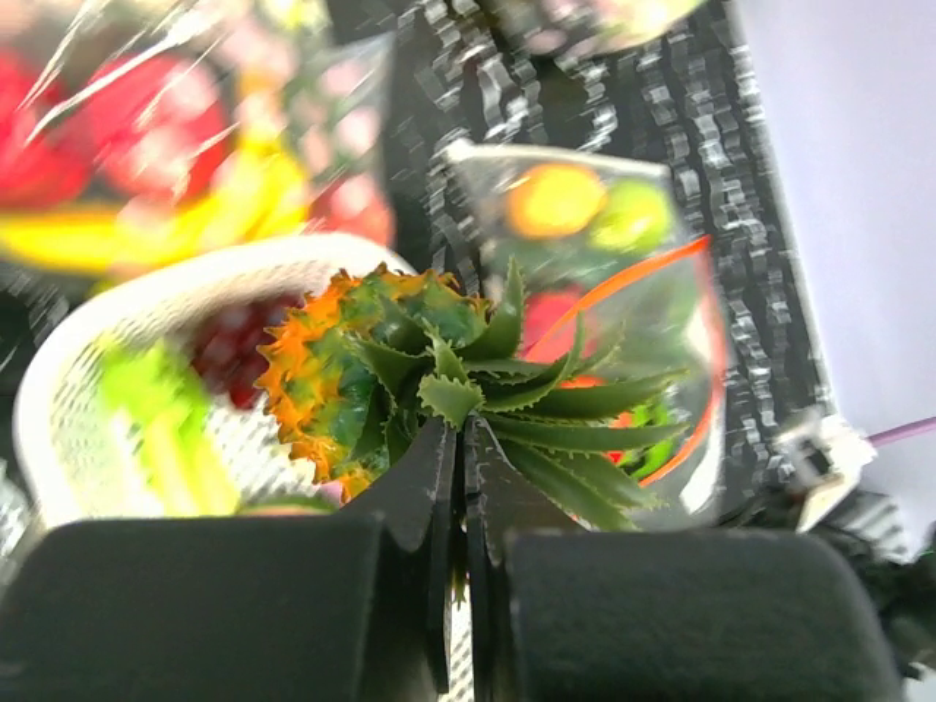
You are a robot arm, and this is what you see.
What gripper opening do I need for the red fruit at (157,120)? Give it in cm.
I'd say 6.8 cm.
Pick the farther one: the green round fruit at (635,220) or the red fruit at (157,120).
I'd go with the green round fruit.
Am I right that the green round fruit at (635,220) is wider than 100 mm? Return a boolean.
false
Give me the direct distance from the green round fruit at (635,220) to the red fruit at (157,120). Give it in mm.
Around 381 mm, point to point.
